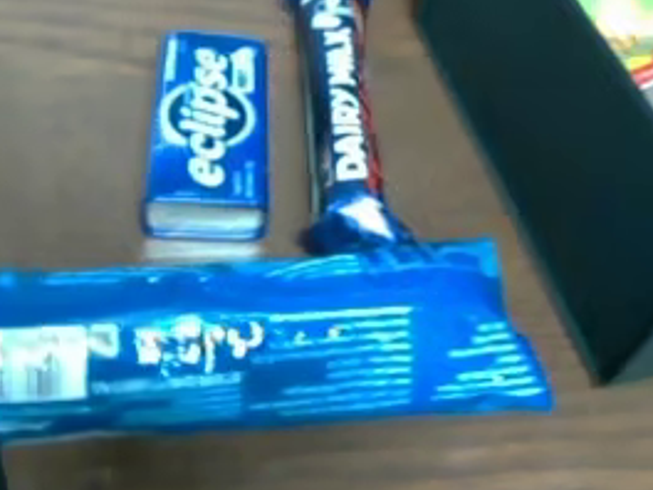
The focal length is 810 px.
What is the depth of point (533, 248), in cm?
28.5
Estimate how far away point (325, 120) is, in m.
0.27
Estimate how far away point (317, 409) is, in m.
0.21
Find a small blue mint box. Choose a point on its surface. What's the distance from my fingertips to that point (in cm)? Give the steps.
Where the fingertips would meet: pixel (355, 468), depth ≈ 9.5 cm
Small blue mint box: pixel (206, 181), depth ≈ 25.1 cm
Forward = object depth - fingertip depth = 25.1 - 9.5 = 15.6 cm
Right of the fingertips ≈ -4.8 cm
Down from the fingertips ≈ -3.4 cm
Total distance = √(forward² + right² + down²) = √(15.6² + (-4.8)² + (-3.4)²) = 16.7 cm
